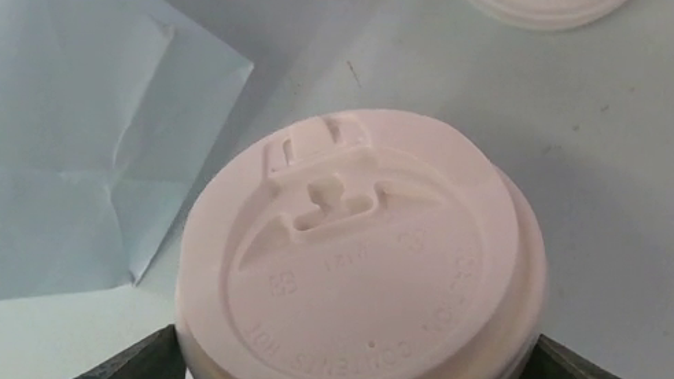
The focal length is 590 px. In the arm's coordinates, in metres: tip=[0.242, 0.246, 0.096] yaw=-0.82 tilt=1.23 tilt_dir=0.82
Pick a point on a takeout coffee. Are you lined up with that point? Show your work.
Takeout coffee: at (364, 276)
Where the gripper would land, going straight down: (345, 343)
Offset right in the picture ≈ 0.009 m
Offset up in the picture ≈ 0.007 m
Picture right, in the arm's axes = (cos(yaw), sin(yaw)) = (cos(-0.82), sin(-0.82)) = (0.682, -0.731)
Picture up, in the arm's axes = (-sin(yaw), cos(yaw)) = (0.731, 0.682)
Move = offset right × picture right + offset up × picture up = 0.009 × (0.682, -0.731) + 0.007 × (0.731, 0.682) = (0.011, -0.002) m
Goal = tip + move = (0.242, 0.246) + (0.011, -0.002) = (0.253, 0.244) m
Distance to move = √(0.011² + (-0.002)²) = 0.011 m
Lined up (within 0.02 m)? 0.011 < 0.02, so yes
